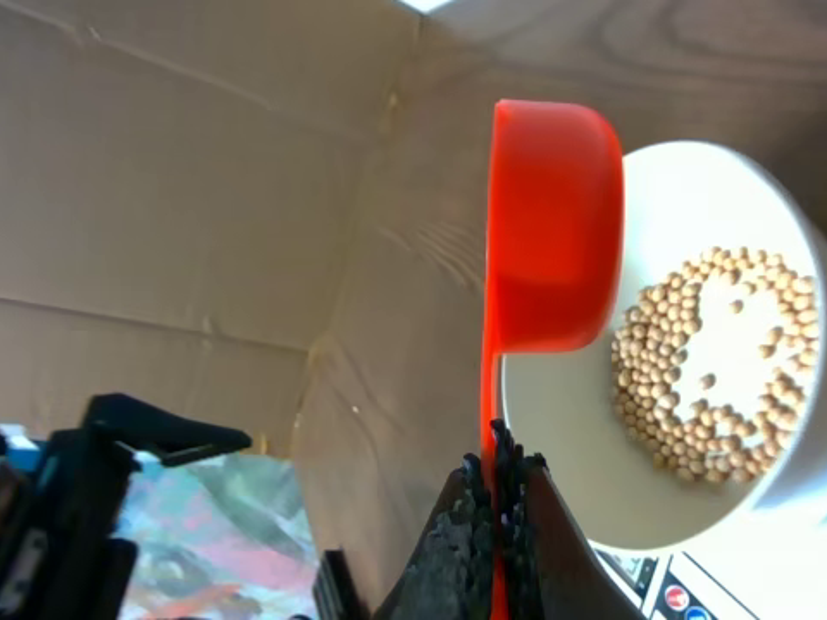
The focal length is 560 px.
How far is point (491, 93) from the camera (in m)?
0.617
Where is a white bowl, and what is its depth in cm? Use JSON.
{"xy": [707, 200], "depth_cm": 24.3}
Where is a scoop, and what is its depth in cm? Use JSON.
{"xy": [553, 200], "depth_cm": 10.7}
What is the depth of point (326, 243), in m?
0.938
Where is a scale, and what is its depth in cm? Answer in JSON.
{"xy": [776, 569], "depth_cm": 23.5}
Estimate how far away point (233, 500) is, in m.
1.007
